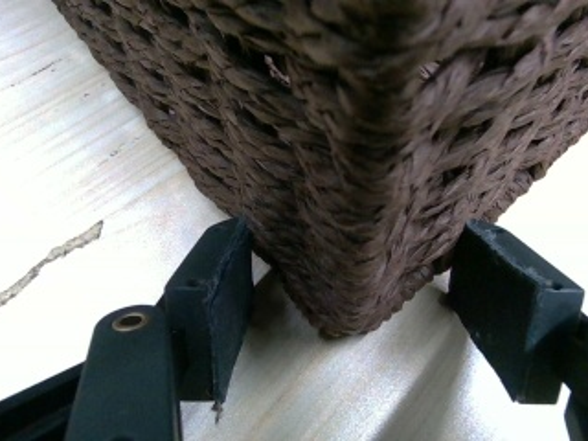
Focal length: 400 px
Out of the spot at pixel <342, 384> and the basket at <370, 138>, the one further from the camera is the spot at pixel <342, 384>.
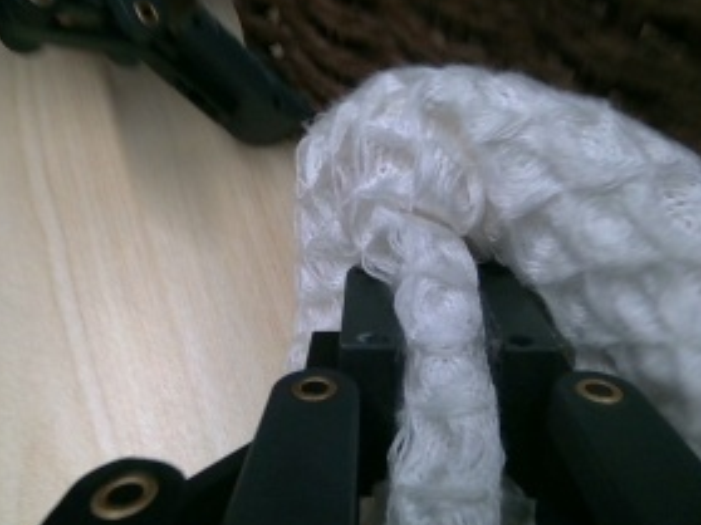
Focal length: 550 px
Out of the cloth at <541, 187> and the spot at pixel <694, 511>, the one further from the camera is the cloth at <541, 187>.
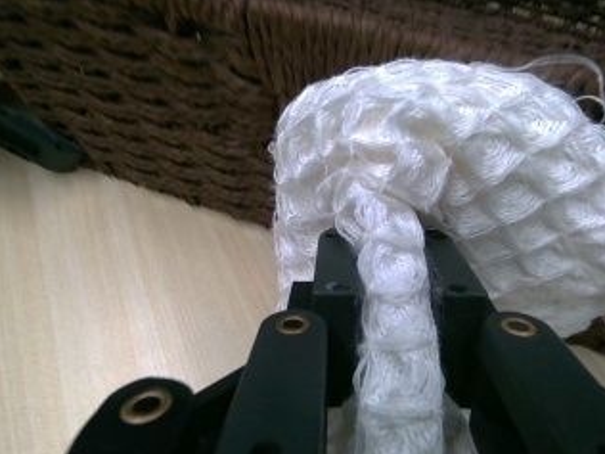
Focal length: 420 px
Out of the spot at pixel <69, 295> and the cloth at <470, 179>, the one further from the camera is the spot at pixel <69, 295>.
